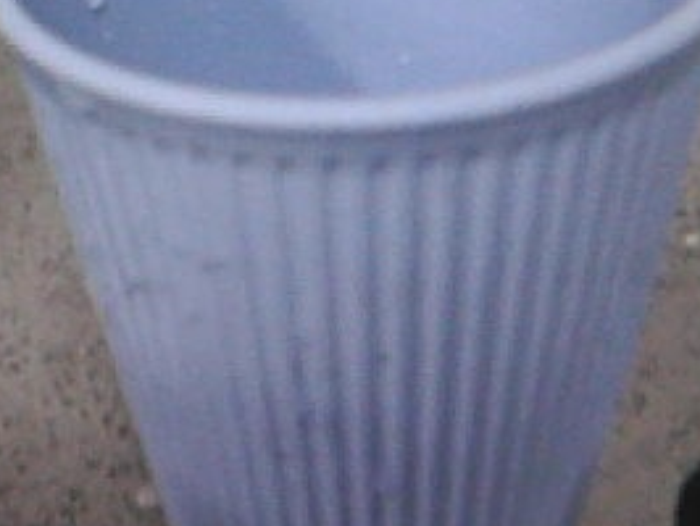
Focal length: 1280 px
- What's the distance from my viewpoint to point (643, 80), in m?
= 0.118
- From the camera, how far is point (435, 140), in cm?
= 11.3
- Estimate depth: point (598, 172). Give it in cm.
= 12.3
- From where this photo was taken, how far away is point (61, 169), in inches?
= 5.4
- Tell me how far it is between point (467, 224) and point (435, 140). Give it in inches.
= 0.4
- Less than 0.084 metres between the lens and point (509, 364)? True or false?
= False.
